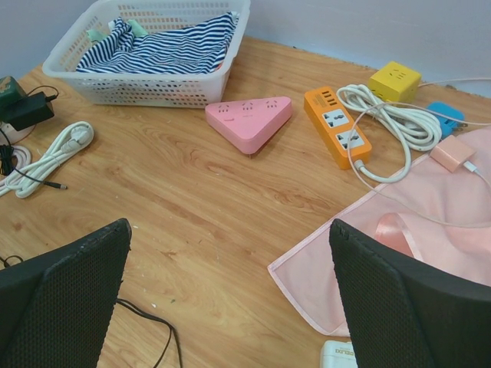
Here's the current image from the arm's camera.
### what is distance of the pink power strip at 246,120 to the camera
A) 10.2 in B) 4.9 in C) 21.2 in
C

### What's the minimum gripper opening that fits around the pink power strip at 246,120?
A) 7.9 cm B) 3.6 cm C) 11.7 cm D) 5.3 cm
C

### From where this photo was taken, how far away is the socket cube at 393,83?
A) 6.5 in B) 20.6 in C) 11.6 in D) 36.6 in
B

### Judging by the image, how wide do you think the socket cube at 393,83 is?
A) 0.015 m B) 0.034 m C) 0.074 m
C

